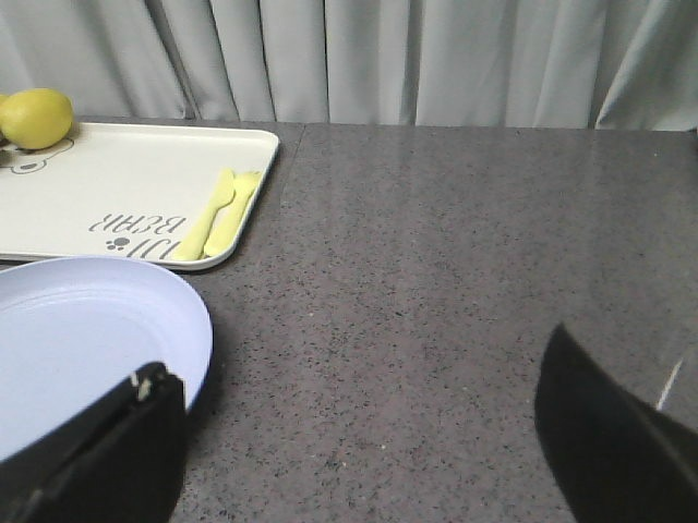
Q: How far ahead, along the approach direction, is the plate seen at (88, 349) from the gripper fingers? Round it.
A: 0.24 metres
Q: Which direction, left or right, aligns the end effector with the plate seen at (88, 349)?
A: Left
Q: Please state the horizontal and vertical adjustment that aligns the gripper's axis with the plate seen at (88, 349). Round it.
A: 0.19 metres to the left, 0.13 metres down
